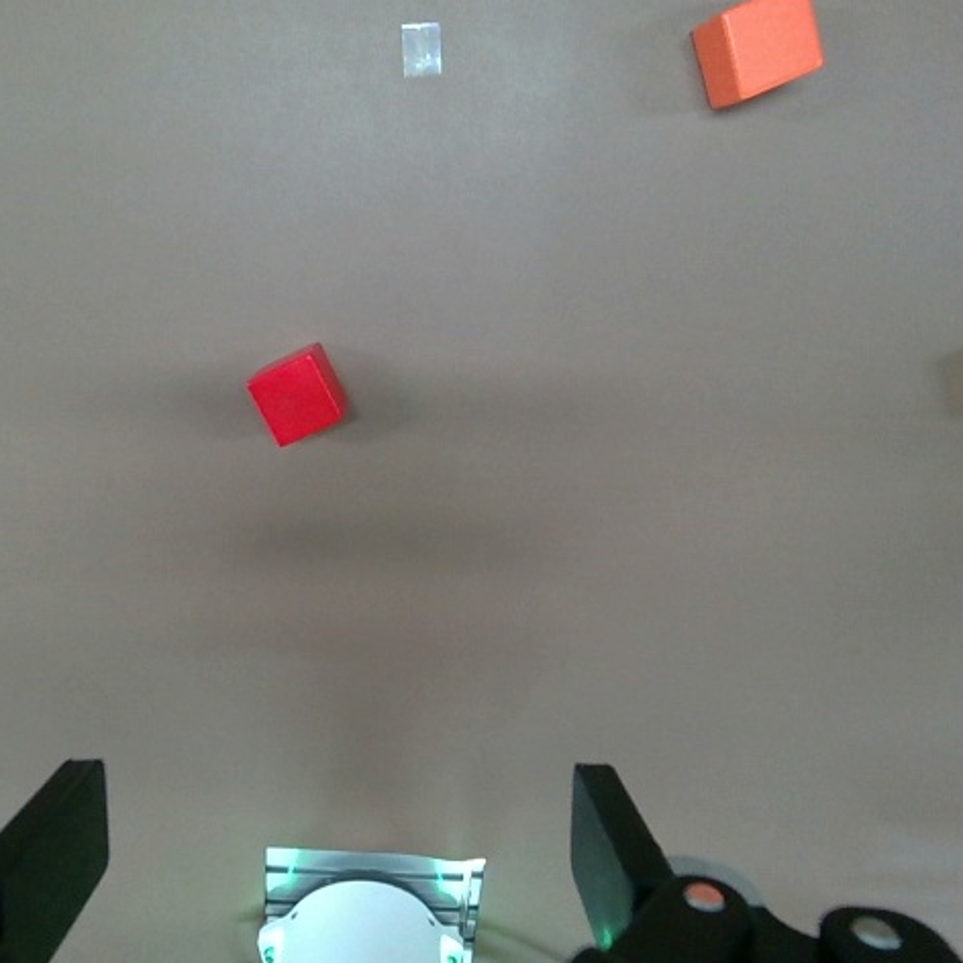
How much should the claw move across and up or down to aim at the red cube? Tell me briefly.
You'd go 5 centimetres to the left and 9 centimetres up.
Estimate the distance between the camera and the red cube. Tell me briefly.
52 centimetres.
